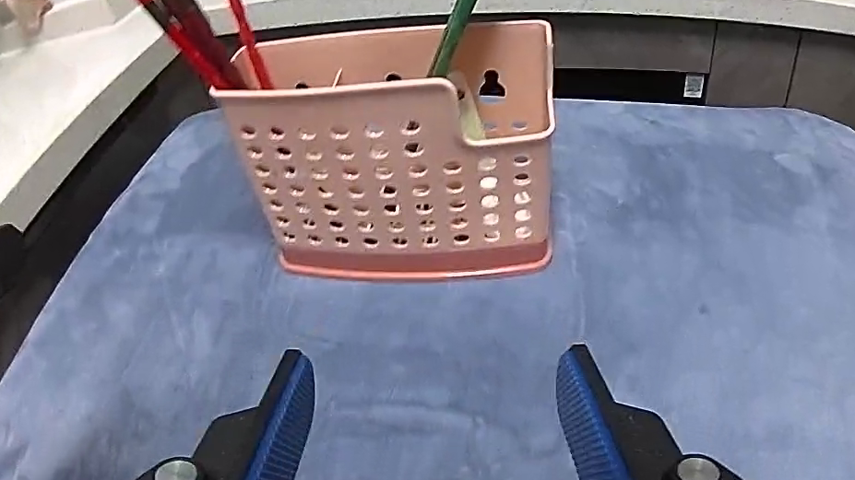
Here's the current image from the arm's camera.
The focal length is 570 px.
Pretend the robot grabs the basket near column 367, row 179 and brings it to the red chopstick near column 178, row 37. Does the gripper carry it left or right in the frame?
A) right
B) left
B) left

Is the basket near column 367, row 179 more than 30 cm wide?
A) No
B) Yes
A) No

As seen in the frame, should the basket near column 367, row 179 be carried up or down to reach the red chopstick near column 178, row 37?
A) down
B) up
B) up

